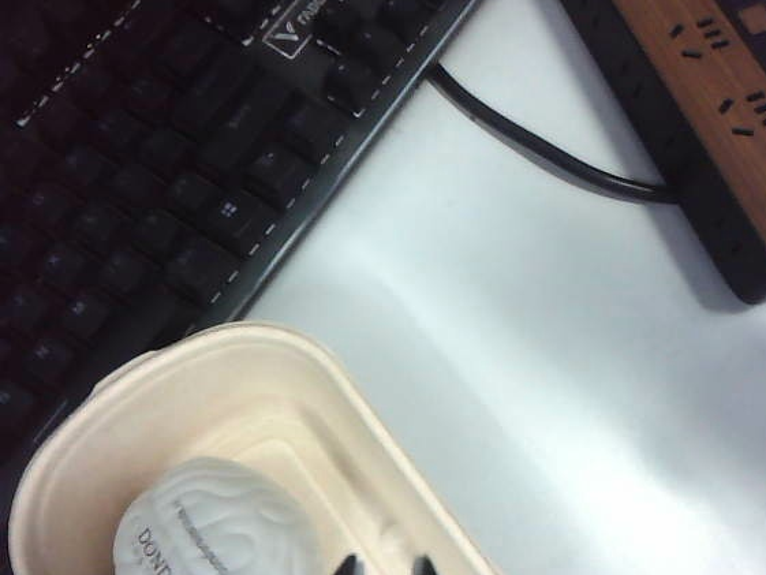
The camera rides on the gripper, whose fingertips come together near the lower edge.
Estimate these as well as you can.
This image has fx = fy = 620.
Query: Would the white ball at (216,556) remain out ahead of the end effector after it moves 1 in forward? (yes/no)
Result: yes
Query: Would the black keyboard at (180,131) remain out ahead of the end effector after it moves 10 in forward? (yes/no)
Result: no
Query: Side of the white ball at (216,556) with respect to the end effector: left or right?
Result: left
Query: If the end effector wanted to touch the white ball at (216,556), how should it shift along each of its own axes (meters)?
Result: left by 0.06 m, down by 0.07 m, forward by 0.06 m
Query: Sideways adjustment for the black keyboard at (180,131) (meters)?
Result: left by 0.10 m
